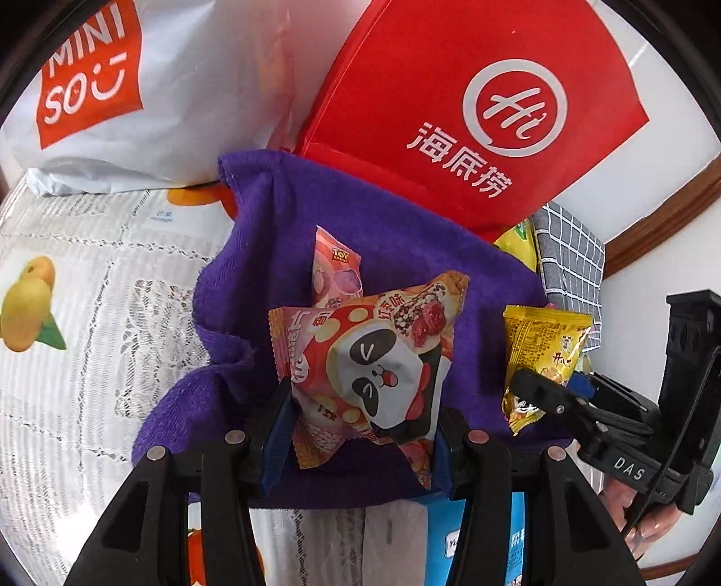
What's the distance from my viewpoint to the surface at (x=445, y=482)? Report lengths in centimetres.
6.9 centimetres
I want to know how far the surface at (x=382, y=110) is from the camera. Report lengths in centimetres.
14.5 centimetres
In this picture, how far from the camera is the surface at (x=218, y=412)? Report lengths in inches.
3.8 inches
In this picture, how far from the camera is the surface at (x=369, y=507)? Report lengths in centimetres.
13.0 centimetres
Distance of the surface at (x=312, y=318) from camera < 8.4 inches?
yep
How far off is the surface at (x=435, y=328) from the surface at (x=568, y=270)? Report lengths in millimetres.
401 millimetres
